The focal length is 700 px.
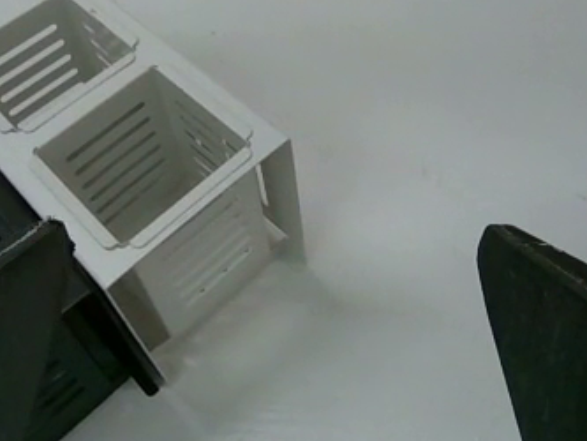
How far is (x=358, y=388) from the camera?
0.391 m

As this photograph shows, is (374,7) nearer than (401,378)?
No

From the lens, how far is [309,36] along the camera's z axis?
0.532 m

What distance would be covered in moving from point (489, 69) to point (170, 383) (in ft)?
1.019

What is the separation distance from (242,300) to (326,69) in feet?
0.630

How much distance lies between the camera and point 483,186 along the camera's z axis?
45.3 centimetres

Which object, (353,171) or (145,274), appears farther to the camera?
(353,171)

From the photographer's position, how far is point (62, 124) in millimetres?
332

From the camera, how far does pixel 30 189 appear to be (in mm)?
315

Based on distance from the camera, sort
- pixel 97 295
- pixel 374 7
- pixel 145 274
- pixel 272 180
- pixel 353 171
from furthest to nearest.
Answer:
pixel 374 7 > pixel 353 171 > pixel 272 180 > pixel 145 274 > pixel 97 295

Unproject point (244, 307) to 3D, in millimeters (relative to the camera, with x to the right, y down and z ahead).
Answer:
(-29, 51, 419)

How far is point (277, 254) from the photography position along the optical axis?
43.5 centimetres

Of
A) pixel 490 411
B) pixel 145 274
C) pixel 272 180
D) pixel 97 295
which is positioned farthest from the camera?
pixel 490 411

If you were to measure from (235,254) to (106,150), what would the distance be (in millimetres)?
88

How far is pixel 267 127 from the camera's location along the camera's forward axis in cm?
32.4

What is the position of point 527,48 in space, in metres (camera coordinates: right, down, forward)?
(0.175, -0.128, 0.511)

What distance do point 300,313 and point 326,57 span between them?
206 mm

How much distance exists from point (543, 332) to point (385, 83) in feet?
1.327

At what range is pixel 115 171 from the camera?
37.9 centimetres

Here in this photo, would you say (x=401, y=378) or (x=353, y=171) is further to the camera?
(x=353, y=171)

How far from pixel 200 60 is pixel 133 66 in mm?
183

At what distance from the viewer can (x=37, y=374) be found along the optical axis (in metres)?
0.137

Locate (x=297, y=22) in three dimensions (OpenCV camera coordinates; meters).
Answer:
(0.003, -0.158, 0.540)
